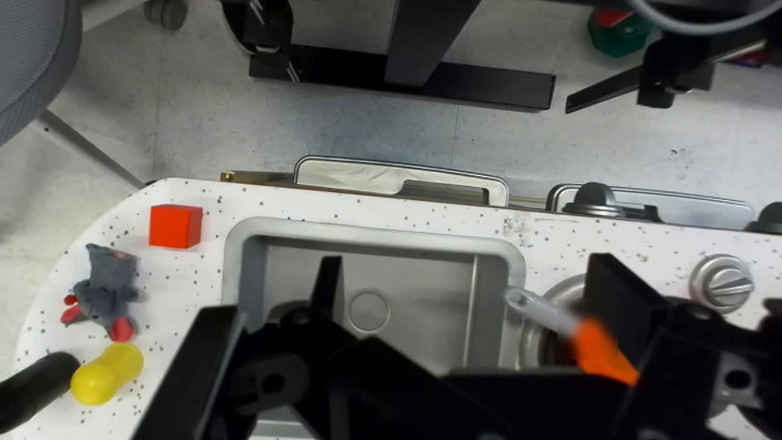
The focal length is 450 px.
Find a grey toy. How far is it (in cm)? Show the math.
Location: (104, 292)
Opposite edges: (97, 323), (119, 251)
Apparent size = √((119 − 97)² + (323 − 251)²) = 75 px
Actual size ≈ 6.5 cm
Distance = focal length × actual size / apparent size = 450 × 6.5 / 75 = 39.0 cm
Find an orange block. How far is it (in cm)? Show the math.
Location: (175, 219)
Opposite edges: (173, 247), (177, 204)
Apparent size = √((177 − 173)² + (247 − 204)²) = 43 px
Actual size ≈ 3.3 cm
Distance = focal length × actual size / apparent size = 450 × 3.3 / 43 = 34.5 cm
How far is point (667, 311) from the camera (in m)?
0.12
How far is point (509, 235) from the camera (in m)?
0.38
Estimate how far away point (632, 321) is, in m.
0.13
